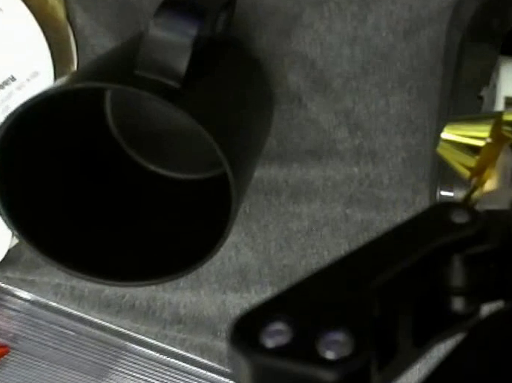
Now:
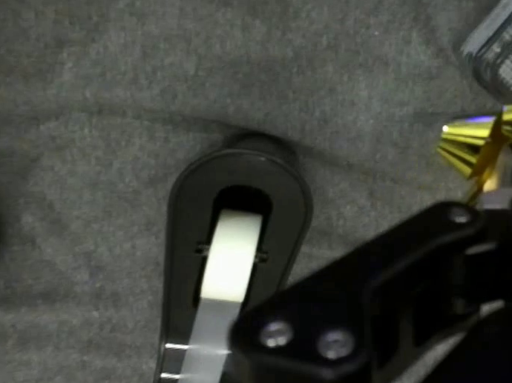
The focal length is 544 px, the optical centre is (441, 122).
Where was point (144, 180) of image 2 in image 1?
[399, 33]
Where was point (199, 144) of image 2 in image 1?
out of view
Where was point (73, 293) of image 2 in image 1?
[336, 150]
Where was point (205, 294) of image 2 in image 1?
hidden
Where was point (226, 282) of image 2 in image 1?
hidden
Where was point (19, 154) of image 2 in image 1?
[283, 11]
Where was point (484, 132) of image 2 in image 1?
moved
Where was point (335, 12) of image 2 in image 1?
out of view
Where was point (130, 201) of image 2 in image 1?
[384, 57]
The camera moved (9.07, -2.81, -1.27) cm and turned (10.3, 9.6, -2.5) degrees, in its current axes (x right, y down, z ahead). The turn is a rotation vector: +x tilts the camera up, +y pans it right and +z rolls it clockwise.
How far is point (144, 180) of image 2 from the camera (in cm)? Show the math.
In image 1: (399, 33)
Lens distortion: small
Corrected for the turn = (399, 33) rotated by (-10.3, -9.6, 2.5) degrees = (308, 127)
Disparity in x = 308 - 144 = 164 px
Pixels from centre = 308 - 441 = -133 px
Depth = (focal length * move right - pixels from centre * move ahead) / disparity = (544 * 9.07 - (-133) * (-1.27)) / 164 = (4934.08 - 168.91) / 164 = 4765.17 / 164 = 29.1 cm
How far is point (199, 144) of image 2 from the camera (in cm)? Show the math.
In image 1: out of view, so can't triangulate
Depth: about 29.6 cm
